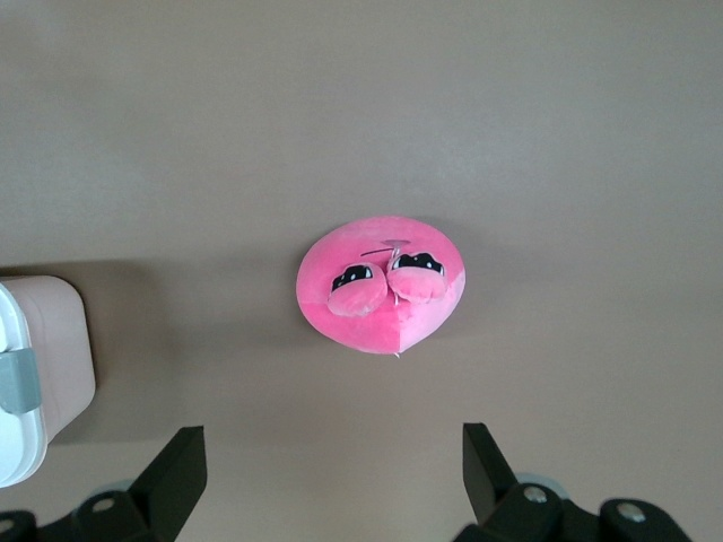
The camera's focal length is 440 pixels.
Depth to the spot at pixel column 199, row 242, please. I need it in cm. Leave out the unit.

57.0

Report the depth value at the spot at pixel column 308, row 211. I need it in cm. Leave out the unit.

55.9

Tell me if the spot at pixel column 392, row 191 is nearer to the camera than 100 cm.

Yes

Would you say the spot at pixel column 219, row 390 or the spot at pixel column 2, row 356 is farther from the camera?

spot at pixel column 219, row 390

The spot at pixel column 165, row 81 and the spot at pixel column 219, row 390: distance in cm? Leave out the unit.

40.7

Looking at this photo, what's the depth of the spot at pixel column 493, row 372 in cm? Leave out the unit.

58.8

